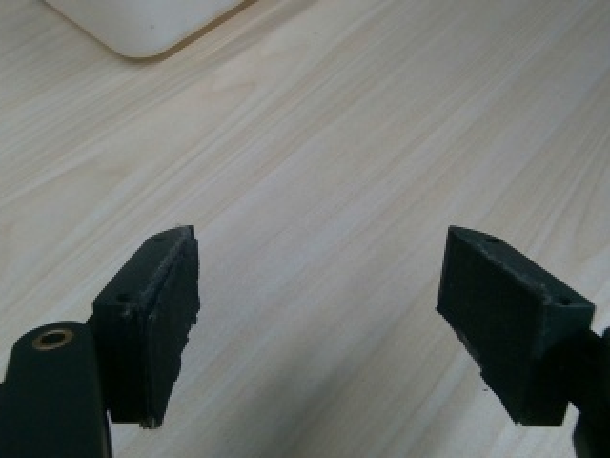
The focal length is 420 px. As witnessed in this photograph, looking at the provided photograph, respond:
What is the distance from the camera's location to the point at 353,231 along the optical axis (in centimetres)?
17.3

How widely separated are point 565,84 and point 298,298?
177 mm

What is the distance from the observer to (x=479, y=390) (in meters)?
0.142

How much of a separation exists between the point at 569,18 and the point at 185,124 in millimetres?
224

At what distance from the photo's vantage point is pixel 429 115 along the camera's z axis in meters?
0.205

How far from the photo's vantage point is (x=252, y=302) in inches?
6.18

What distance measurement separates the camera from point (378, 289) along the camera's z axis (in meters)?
0.160

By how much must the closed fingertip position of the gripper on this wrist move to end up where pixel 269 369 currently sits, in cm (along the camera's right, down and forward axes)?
(-1.6, 4.2, 3.1)

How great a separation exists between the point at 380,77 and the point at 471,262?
0.154 metres

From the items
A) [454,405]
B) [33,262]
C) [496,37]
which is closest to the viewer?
[454,405]

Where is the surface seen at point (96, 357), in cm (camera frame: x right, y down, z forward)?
(-3.2, 2.0, 6.2)

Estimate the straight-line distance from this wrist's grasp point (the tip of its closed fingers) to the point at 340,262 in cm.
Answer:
5.3

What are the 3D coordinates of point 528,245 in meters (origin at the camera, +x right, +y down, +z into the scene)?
(0.089, 0.007, 0.170)

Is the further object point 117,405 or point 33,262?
point 33,262

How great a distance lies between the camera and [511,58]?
0.225m

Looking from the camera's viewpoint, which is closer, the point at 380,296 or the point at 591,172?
the point at 380,296

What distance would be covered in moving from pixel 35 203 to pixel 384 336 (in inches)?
6.33

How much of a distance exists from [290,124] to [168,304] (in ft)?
0.464

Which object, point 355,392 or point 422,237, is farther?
point 422,237

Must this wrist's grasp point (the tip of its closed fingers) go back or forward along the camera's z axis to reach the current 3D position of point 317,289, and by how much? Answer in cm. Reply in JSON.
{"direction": "forward", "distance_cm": 4.6}

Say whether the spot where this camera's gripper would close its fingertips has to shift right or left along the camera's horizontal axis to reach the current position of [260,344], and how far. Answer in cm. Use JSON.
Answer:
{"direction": "left", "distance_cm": 2.0}

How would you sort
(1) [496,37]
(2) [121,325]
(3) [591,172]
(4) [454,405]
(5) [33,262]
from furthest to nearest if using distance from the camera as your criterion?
(1) [496,37] > (3) [591,172] > (5) [33,262] > (4) [454,405] > (2) [121,325]

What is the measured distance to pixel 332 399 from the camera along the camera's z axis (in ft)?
0.459

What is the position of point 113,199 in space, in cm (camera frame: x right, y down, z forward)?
(-8.6, -1.3, 18.0)

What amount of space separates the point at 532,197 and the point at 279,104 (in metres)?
0.124

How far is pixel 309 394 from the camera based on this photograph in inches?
5.55

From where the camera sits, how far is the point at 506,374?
81 mm
